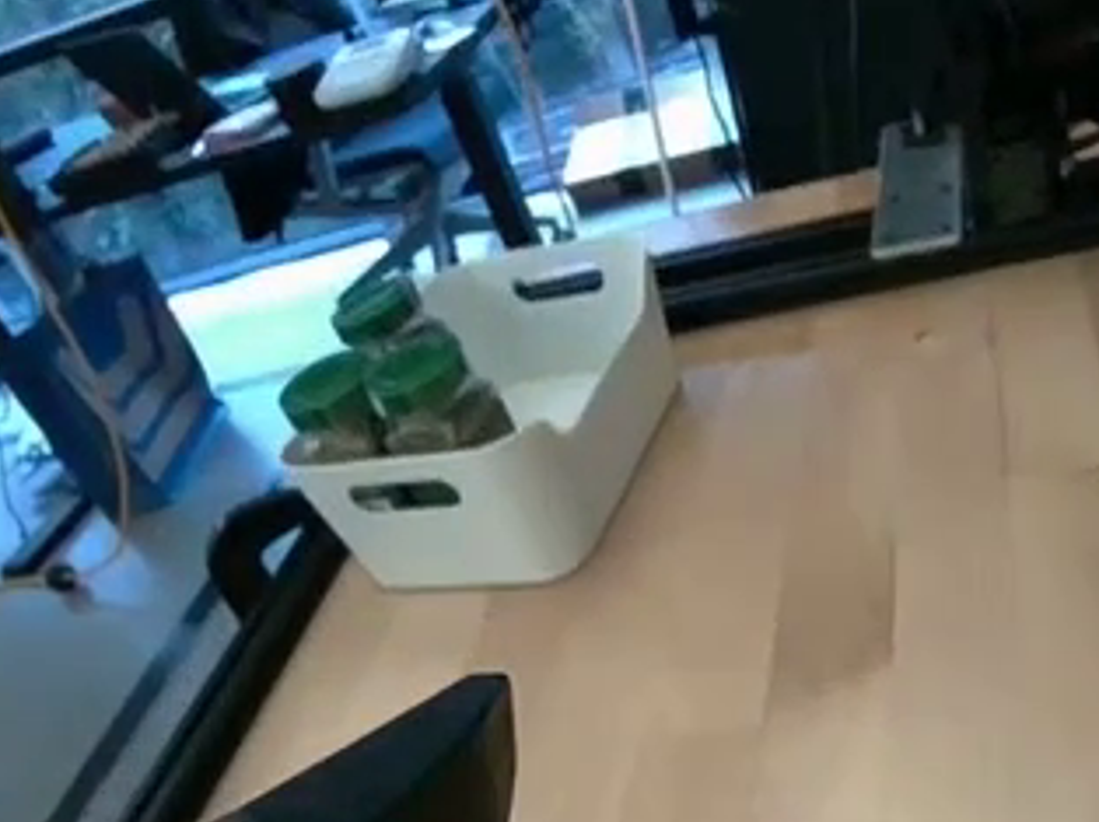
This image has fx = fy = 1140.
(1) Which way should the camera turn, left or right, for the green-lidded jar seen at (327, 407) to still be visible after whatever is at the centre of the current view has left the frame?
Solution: Left
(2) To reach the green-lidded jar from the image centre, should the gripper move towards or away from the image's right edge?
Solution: Away from
